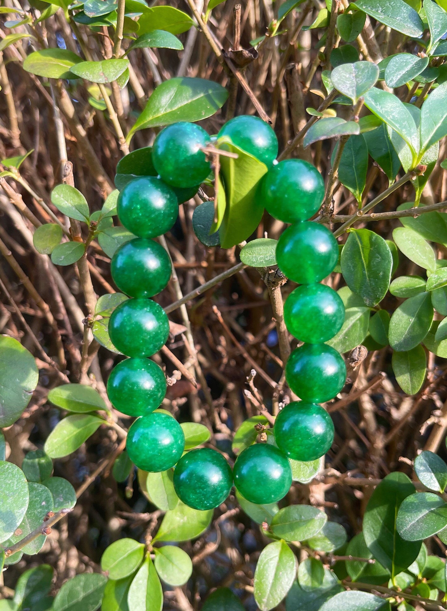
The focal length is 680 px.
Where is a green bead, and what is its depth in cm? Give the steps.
Position in the image: (182, 154)
Endpoints: (179, 123), (183, 186)
Size in the image = √((183 − 179)² + (186 − 123)²) = 63 px
Physical size ≈ 1.2 cm
Distance from the camera = focal length × physical size ÷ size in the image = 680 × 1.2 ÷ 63 = 13.0 cm
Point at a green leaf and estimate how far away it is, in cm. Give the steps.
Position in the image: (239, 194)
Endpoints: (237, 243), (241, 149)
Size in the image = √((241 − 237)² + (243 − 149)²) = 94 px
Physical size ≈ 1.8 cm
Distance from the camera = focal length × physical size ÷ size in the image = 680 × 1.8 ÷ 94 = 13.0 cm
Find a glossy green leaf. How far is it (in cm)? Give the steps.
Position in the image: (387, 525)
Endpoints: (387, 475), (392, 577)
Size in the image = √((392 − 387)² + (577 − 475)²) = 102 px
Physical size ≈ 2.7 cm
Distance from the camera = focal length × physical size ÷ size in the image = 680 × 2.7 ÷ 102 = 18.0 cm
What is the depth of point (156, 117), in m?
0.155
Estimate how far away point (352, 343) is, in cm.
17.3
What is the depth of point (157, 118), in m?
0.155
